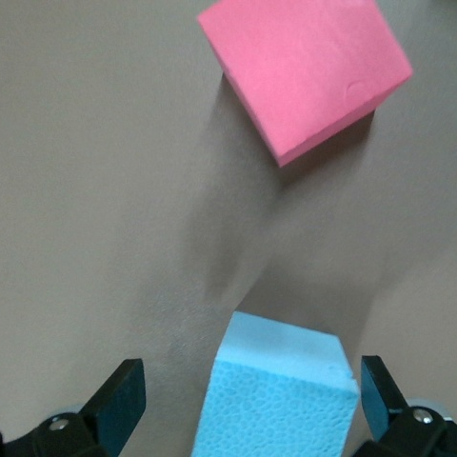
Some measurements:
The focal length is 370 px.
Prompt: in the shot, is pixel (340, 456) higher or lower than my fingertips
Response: Lower.

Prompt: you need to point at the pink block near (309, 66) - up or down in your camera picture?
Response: Up.

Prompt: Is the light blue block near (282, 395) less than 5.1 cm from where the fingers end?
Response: Yes.

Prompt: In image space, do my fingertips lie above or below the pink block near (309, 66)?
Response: Below.

